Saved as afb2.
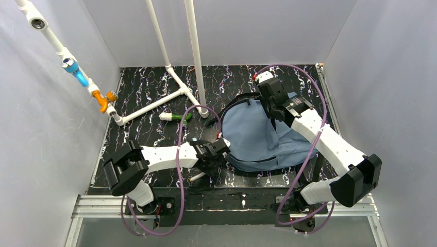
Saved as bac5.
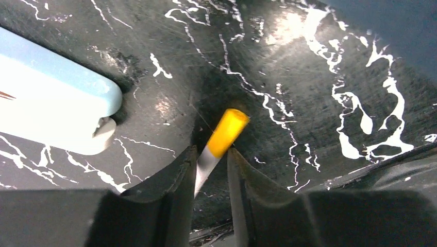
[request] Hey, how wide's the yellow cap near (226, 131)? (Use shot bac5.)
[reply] 1.4cm.
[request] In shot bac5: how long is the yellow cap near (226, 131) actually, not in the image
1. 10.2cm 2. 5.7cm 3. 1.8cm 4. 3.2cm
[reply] 4. 3.2cm
